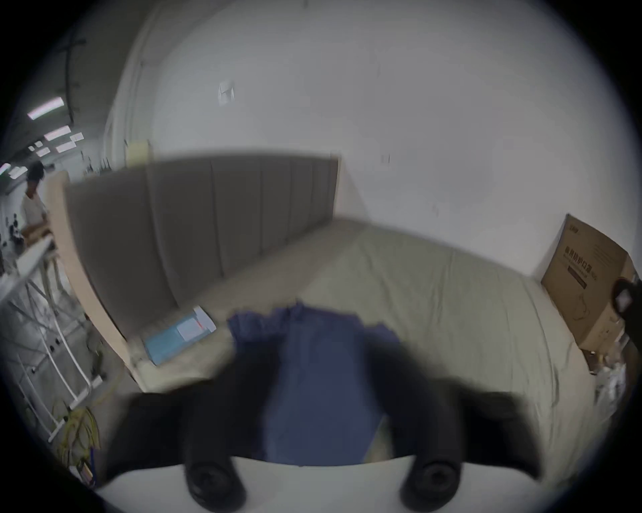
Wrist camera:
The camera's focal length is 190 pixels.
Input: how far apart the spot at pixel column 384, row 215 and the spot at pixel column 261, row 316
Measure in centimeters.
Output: ~91.9 cm
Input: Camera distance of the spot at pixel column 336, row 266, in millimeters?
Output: ~576 mm
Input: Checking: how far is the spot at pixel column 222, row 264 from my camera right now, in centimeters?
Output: ~46.7 cm
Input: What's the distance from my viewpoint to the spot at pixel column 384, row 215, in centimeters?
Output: ~104.8 cm
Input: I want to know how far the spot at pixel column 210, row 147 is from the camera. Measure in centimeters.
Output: ~142.5 cm
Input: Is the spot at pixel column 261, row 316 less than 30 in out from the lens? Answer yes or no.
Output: yes
